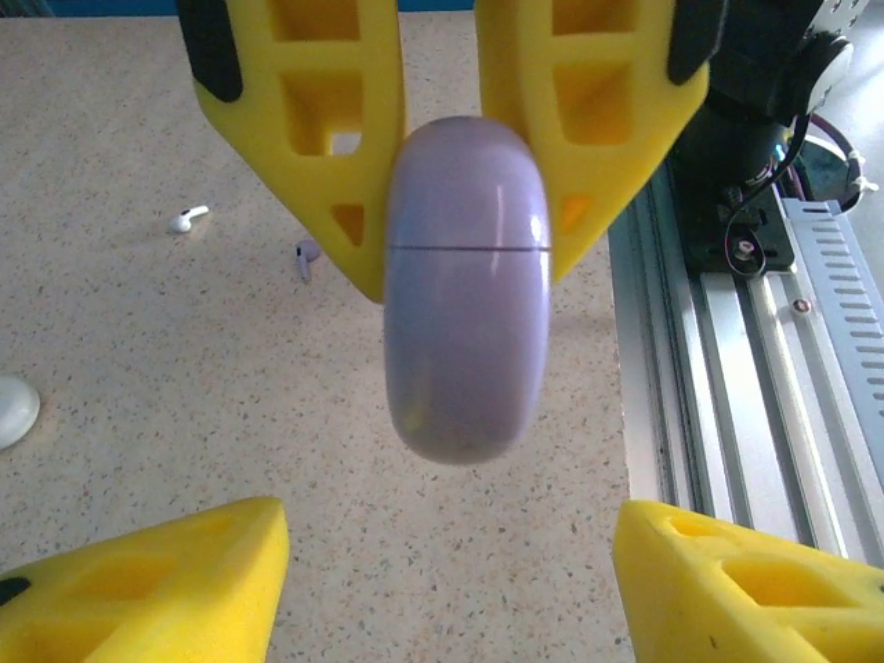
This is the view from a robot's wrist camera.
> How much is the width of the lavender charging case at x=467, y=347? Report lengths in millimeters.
around 19 millimeters
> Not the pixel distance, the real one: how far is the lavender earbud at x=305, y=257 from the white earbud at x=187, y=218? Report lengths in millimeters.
around 108 millimeters
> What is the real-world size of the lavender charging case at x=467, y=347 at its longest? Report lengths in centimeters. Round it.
around 4 centimeters
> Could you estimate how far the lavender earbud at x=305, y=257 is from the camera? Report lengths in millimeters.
around 389 millimeters
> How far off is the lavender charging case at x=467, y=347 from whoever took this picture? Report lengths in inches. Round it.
around 2 inches
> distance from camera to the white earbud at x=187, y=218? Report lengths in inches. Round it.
around 16 inches
